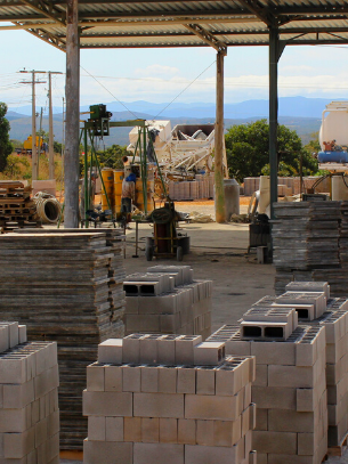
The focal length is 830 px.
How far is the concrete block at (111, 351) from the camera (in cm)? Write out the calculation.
Edge pixels: (109, 338), (110, 364)
True span: about 18.6 cm
Apparent span = sqrt((110 - 109)^2 + (364 - 338)^2) = 26 px
Distance from the camera = focal length * true span / apparent span = 830 * 18.6 / 26 = 593.8 cm
